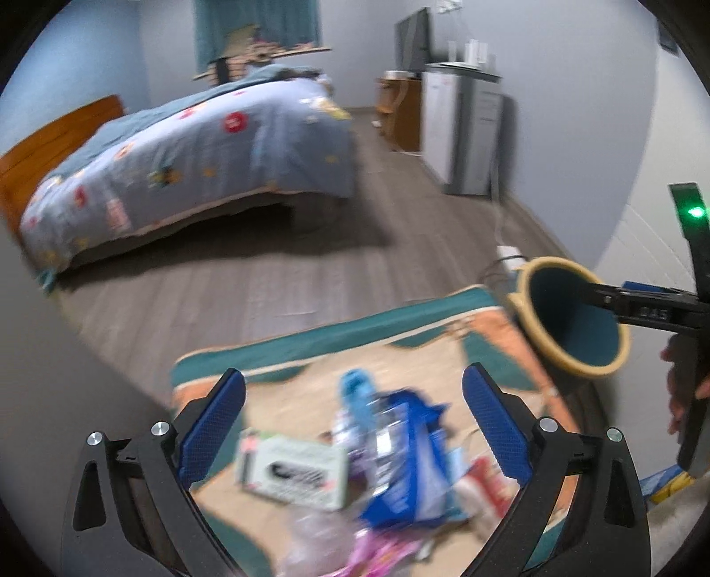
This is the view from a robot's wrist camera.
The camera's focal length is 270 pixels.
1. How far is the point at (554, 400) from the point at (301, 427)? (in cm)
33.6
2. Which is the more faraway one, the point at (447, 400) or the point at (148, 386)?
point at (148, 386)
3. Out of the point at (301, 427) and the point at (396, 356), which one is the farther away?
point at (396, 356)
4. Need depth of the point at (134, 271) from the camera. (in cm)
89.1
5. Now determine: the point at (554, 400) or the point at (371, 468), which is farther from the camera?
point at (554, 400)
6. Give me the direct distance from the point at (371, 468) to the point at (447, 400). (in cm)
13.9
